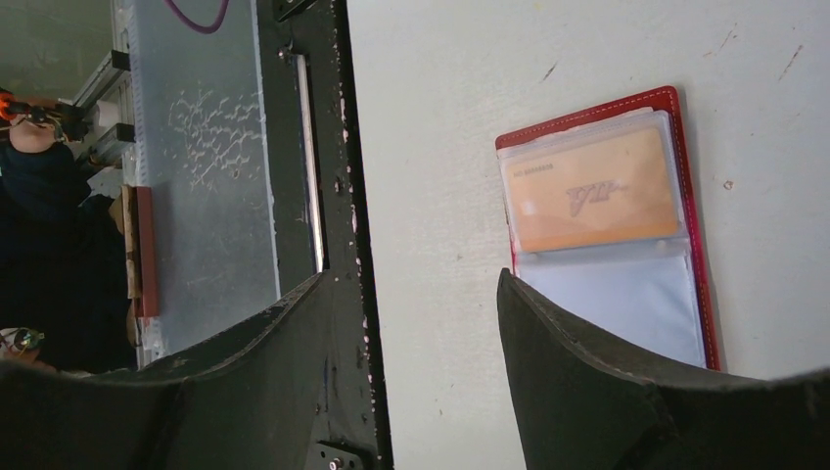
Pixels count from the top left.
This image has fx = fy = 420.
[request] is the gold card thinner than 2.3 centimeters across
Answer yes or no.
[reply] no
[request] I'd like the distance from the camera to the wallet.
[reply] The image puts the wallet at a depth of 23.0 centimeters.
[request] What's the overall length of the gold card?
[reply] The length of the gold card is about 8.6 centimeters.
